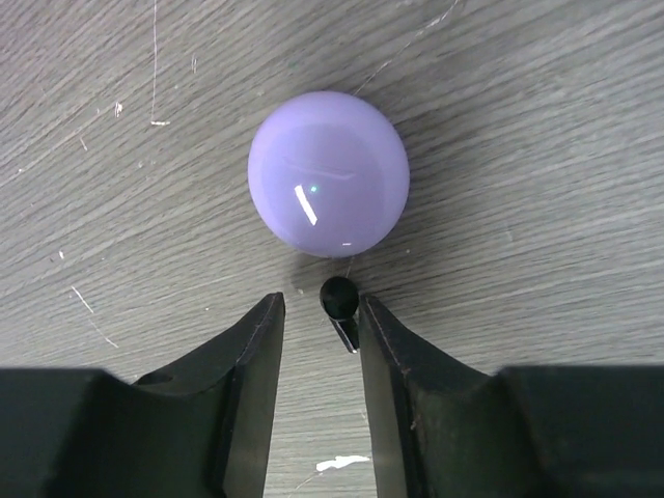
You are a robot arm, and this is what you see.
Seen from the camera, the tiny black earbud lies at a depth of 15 centimeters.
